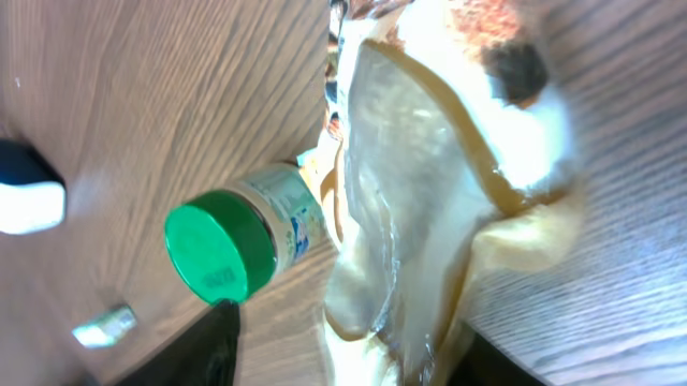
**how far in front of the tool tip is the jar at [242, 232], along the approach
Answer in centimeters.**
8.3

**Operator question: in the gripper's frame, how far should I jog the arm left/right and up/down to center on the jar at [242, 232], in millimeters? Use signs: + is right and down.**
[-51, 23]

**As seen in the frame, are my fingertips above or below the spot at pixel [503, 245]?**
below

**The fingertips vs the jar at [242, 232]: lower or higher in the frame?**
lower

